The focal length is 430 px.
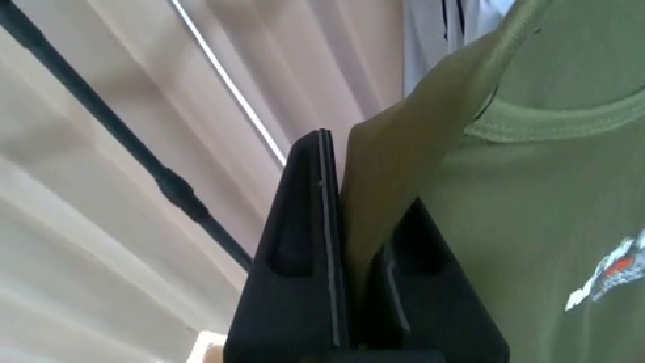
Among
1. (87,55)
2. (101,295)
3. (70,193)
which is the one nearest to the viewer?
(87,55)

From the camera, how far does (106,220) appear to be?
0.855m

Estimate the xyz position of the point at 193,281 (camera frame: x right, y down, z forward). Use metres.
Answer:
(-0.325, 0.250, 1.078)

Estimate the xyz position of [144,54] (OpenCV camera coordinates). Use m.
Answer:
(-0.287, -0.206, 0.676)

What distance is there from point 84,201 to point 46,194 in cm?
6.5

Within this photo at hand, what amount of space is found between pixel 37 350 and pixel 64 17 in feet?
2.721

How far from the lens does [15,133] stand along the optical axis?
2.218 ft

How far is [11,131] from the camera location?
0.673m

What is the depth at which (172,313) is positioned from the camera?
44.15 inches

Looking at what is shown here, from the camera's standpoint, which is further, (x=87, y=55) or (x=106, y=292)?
(x=106, y=292)

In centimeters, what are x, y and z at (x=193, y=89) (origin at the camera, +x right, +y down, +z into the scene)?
(-22.8, -16.3, 74.6)

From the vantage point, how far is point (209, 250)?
1024mm

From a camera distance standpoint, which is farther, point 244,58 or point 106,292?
point 106,292

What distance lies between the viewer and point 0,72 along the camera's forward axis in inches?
24.01

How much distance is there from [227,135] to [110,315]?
571 millimetres

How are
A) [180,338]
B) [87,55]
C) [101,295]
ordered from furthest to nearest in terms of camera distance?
[180,338], [101,295], [87,55]

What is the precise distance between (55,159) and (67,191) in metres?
0.077

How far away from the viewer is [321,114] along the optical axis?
0.905 m

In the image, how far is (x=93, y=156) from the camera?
0.752 meters

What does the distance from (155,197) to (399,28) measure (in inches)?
23.58

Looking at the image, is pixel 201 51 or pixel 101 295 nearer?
pixel 201 51

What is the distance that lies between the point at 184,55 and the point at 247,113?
166 mm

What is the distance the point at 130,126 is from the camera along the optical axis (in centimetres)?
74.8
